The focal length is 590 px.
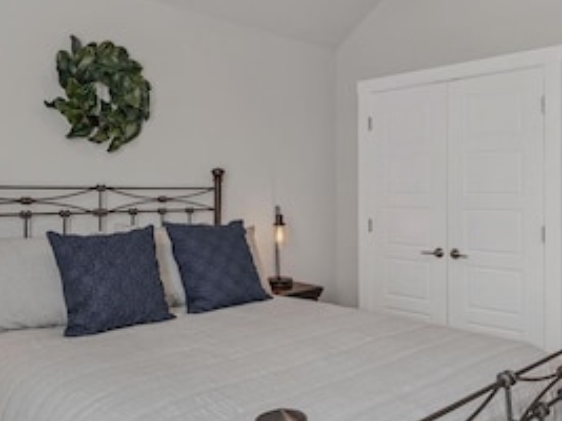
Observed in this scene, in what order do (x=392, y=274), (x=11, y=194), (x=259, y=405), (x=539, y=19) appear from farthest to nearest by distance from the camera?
(x=392, y=274) → (x=539, y=19) → (x=11, y=194) → (x=259, y=405)

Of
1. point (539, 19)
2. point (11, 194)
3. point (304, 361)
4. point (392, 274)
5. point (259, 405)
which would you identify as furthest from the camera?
point (392, 274)

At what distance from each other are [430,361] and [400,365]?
0.39 feet

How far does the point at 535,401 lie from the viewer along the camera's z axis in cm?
179

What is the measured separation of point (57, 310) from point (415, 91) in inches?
113

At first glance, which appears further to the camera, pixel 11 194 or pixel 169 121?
pixel 169 121

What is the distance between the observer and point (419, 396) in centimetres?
170

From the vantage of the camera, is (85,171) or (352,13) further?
(352,13)

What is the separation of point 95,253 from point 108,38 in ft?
4.63

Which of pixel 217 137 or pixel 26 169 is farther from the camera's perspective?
pixel 217 137

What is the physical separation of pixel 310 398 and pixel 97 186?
7.06 ft

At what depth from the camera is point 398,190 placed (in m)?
4.42

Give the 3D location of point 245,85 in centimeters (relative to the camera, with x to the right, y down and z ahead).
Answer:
(-25, -89, 418)

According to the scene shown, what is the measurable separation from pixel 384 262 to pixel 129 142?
83.3 inches

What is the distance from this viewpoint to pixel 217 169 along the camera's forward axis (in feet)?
13.1

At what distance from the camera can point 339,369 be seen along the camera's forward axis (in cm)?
194

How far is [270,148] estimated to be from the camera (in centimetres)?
435

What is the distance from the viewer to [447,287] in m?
4.15

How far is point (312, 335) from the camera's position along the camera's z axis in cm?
240

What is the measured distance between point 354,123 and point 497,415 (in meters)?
3.25

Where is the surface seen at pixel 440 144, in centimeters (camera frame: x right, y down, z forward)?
(112, -46, 414)

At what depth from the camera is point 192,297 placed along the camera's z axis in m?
3.03

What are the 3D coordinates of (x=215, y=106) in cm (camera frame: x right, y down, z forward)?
(-44, -70, 399)
